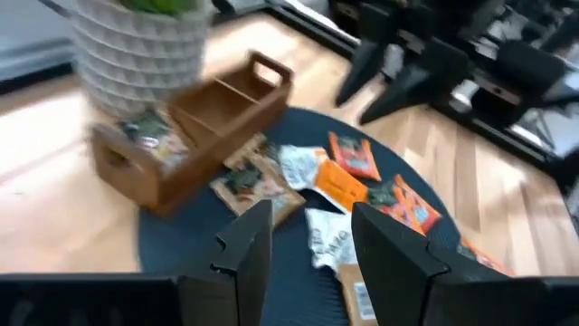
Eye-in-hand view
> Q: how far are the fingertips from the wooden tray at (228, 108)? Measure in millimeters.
277 mm in a straight line.
